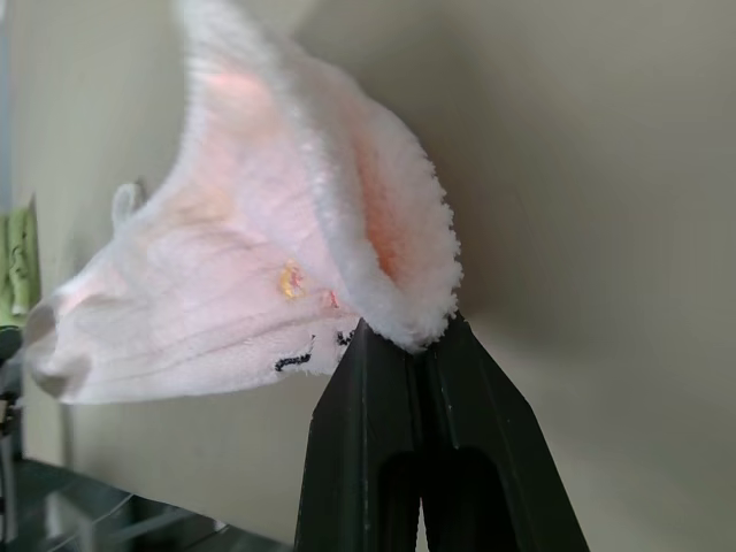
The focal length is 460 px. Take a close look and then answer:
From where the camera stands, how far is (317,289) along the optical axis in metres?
0.112

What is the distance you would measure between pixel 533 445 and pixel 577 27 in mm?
82

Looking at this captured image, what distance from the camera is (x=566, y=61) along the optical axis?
9.3cm

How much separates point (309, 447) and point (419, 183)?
59mm

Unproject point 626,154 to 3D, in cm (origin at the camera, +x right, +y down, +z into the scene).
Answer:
(5.1, -2.3, 8.6)

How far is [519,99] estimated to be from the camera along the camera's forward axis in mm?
99

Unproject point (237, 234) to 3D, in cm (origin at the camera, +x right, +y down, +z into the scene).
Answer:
(-4.1, -1.3, 14.8)

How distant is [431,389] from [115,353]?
8.10 inches

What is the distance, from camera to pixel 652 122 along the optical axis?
0.083m

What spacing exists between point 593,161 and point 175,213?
0.147 m

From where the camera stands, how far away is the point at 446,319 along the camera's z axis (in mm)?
74

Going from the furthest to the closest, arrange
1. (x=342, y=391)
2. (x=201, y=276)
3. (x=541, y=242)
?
1. (x=201, y=276)
2. (x=541, y=242)
3. (x=342, y=391)

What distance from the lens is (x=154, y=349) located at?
0.193 m

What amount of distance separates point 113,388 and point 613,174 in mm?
239

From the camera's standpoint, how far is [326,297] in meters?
0.110

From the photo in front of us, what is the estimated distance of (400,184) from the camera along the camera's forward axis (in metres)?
0.096

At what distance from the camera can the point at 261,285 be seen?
5.19 inches

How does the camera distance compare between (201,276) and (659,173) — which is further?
(201,276)

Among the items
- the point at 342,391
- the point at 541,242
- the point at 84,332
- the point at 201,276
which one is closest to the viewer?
the point at 342,391

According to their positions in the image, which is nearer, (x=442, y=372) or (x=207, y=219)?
(x=442, y=372)

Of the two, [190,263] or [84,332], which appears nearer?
[190,263]

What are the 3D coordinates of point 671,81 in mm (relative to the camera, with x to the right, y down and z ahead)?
(56, -35, 81)

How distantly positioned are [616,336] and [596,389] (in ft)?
0.037
